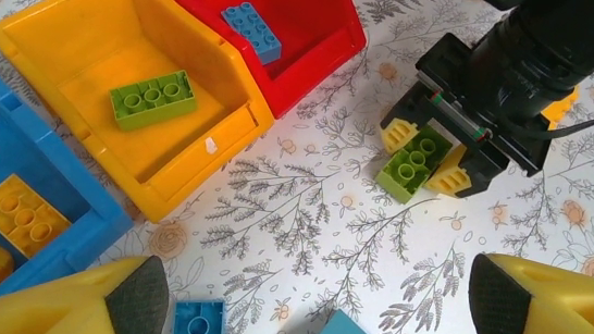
**Question:** In the camera image, with column numbers increasing leftward, does the green lego near (143, 103) have a larger or smaller column number than the gripper? Return JSON.
**Answer:** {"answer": "larger"}

**Question:** Exchanging the orange lego near (26, 220) with the green lego near (143, 103), does the orange lego near (26, 220) travel toward the image's right or left side? Return JSON.
**Answer:** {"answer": "right"}

**Question:** Turning the camera which way, right or left, would succeed in moving the yellow bin near (113, 32) toward the centre of the frame? Return JSON.
**Answer:** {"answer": "left"}

